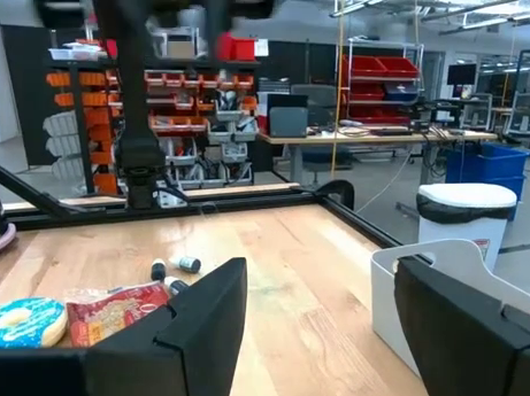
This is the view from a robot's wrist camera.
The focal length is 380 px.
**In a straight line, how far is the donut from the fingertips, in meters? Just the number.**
0.362

